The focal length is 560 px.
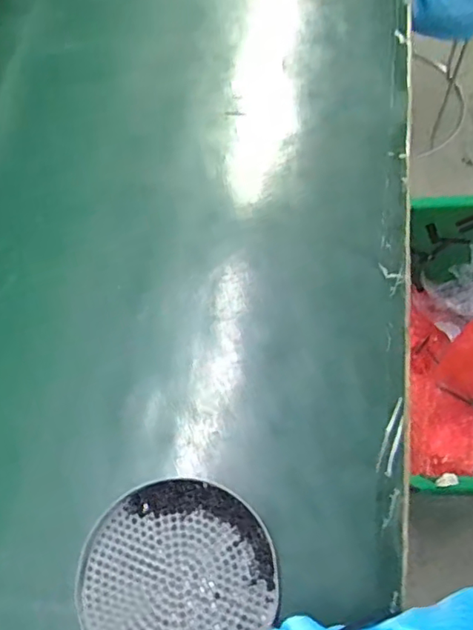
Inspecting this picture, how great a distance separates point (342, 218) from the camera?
43.0cm

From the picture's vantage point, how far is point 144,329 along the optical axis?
15.68 inches

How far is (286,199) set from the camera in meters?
0.433

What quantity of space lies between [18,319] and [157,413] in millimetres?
124

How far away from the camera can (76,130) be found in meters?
0.457

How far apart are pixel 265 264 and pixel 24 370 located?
186 millimetres

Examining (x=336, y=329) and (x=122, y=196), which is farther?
(x=122, y=196)

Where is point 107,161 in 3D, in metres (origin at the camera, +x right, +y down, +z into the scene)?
(-0.103, -0.121, 0.450)

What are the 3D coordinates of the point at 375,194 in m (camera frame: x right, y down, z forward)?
(0.109, -0.094, 0.444)

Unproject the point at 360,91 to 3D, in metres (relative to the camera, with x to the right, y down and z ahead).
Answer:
(0.107, -0.192, 0.491)

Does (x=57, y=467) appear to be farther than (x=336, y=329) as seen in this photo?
No

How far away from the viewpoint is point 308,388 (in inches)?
14.92

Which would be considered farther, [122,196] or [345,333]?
[122,196]

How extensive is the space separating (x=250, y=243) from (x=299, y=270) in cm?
4.2

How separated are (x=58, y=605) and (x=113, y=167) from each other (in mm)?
315

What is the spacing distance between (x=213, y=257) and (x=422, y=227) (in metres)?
0.317

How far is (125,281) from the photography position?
0.416 meters

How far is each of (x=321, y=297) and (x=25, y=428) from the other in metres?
0.223

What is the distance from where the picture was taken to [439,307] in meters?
0.662

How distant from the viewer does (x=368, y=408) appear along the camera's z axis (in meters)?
0.372

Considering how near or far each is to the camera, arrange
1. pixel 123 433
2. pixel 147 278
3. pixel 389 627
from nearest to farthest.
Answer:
1. pixel 389 627
2. pixel 123 433
3. pixel 147 278

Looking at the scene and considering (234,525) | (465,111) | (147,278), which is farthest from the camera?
(465,111)

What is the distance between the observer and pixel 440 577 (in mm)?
935
